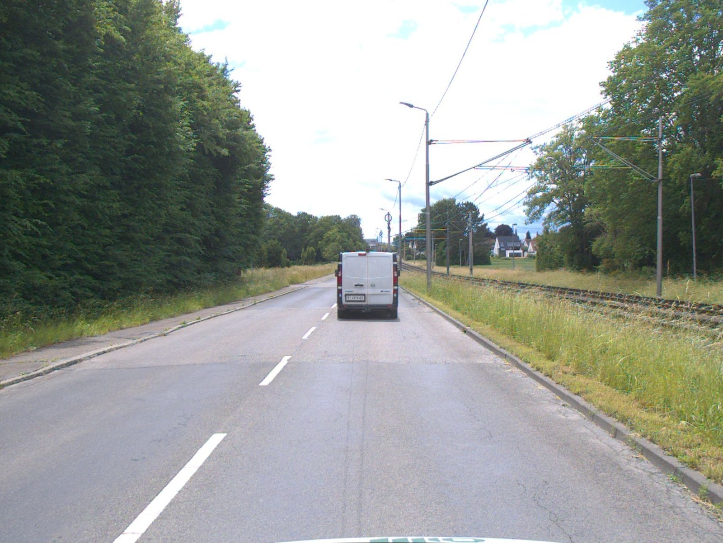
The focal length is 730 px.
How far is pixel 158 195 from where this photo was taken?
27.9 metres

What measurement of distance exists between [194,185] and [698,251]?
107ft

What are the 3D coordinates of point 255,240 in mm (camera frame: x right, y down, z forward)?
(-7738, -2189, 53485)

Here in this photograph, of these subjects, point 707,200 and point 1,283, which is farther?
point 707,200

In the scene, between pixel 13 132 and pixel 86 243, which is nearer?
pixel 13 132

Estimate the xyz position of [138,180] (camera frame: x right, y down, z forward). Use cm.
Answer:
(-825, -320, 2733)

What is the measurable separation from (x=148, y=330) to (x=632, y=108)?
121 ft

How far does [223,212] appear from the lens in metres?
40.5

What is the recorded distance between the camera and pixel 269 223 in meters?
54.8

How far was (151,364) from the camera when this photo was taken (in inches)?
475

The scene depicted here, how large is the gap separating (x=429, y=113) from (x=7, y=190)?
21.8 m

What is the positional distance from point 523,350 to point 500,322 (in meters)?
4.02

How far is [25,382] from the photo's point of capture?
10.6m

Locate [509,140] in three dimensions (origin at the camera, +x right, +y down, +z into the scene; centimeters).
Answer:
(712, -600, 3490)

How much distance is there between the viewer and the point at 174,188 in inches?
1188

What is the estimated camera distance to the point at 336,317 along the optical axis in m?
21.4

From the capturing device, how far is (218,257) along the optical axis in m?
41.8

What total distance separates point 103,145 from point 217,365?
557 inches

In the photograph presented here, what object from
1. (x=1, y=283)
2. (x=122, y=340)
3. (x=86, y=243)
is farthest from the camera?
(x=86, y=243)

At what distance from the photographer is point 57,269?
924 inches

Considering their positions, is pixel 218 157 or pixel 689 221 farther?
pixel 689 221

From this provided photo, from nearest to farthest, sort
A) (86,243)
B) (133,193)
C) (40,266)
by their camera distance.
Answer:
(40,266), (86,243), (133,193)

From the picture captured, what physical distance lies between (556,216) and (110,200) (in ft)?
202
